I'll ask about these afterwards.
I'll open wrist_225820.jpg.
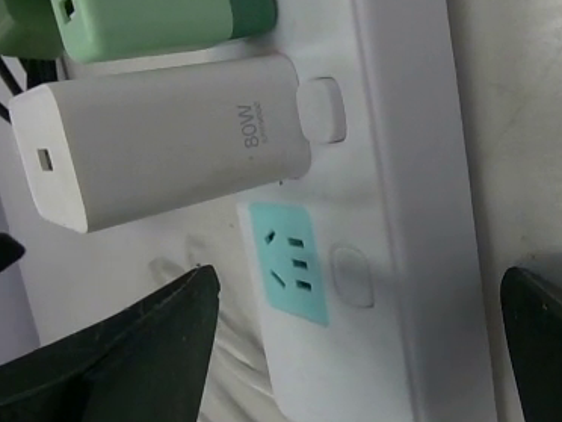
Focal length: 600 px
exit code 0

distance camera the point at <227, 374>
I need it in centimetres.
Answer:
Close to 31.9 cm.
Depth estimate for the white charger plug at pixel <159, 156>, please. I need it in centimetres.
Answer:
That's 13.4 cm.
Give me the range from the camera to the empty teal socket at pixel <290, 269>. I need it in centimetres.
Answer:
Estimated at 17.2 cm.
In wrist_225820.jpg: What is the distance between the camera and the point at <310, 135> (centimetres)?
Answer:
Looks like 14.5 cm.
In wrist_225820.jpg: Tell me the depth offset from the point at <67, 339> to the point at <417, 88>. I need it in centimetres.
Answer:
My estimate is 2.8 cm.
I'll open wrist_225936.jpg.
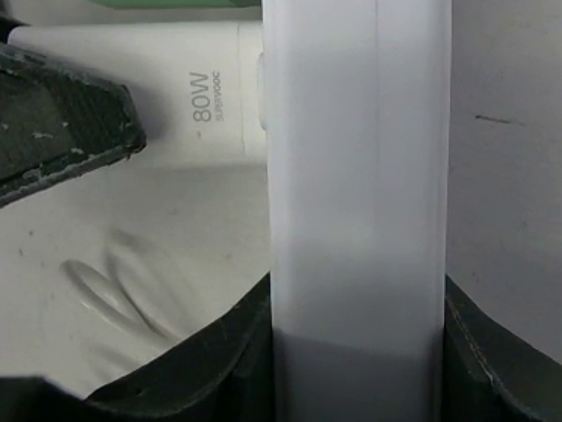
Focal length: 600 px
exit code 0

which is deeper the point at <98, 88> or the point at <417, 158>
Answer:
I think the point at <98, 88>.
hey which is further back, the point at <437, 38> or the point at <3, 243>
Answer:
It would be the point at <3, 243>.
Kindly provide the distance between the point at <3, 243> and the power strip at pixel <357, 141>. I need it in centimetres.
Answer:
Best guess: 27.1 cm.
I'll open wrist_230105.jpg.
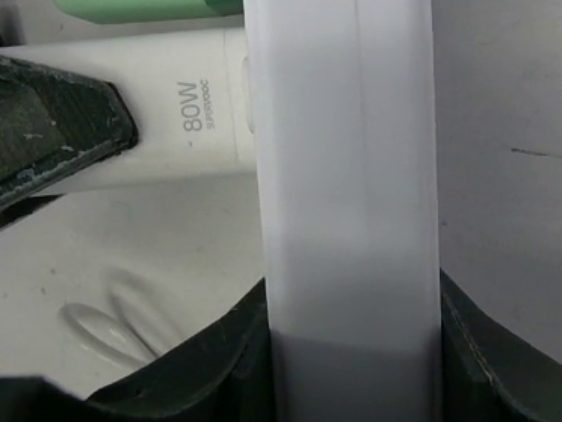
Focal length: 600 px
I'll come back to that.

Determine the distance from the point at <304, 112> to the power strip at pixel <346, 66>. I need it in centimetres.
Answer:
It's about 1.0 cm.
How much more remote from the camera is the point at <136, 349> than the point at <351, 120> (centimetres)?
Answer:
The gap is 17.2 cm.
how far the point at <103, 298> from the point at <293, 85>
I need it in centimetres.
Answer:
Estimated: 20.5 cm.
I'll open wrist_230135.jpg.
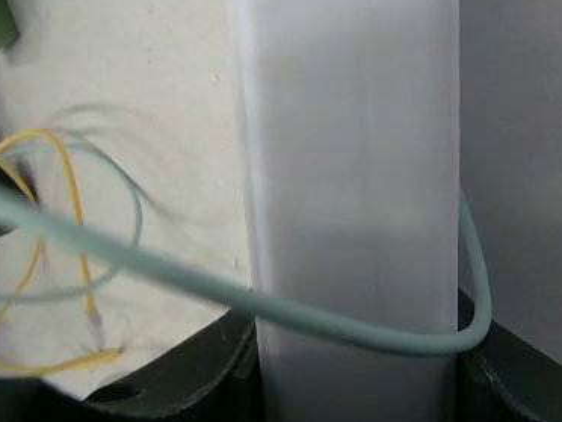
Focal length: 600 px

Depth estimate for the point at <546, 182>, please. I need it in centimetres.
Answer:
Close to 12.6 cm.
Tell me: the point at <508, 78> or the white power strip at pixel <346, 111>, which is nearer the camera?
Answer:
The closer one is the white power strip at pixel <346, 111>.
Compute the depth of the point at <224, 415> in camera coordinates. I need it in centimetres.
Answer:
I'd estimate 7.1 cm.
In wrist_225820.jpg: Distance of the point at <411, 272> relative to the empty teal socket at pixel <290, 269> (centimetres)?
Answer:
Roughly 4.6 cm in a straight line.
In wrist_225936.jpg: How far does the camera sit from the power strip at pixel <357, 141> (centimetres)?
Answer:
9.4 cm, roughly.
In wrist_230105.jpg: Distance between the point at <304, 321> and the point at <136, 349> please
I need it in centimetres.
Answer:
I'd say 18.3 cm.
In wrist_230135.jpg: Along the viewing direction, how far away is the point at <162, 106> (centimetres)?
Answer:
23.1 cm, roughly.
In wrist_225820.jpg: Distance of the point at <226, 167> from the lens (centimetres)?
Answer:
The camera is 14.1 cm from the point at <226, 167>.
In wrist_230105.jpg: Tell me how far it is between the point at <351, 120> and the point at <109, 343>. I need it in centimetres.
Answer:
Straight line: 21.6 cm.
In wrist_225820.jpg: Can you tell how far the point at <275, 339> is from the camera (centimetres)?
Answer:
Roughly 19.2 cm.
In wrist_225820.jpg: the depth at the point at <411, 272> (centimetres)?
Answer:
Roughly 13.4 cm from the viewpoint.
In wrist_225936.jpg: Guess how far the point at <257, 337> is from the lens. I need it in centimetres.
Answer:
Approximately 9.9 cm.
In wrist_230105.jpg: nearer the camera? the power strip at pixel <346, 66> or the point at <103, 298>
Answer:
The power strip at pixel <346, 66> is closer to the camera.
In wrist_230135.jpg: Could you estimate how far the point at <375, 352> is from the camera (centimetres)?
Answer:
About 8.4 cm from the camera.
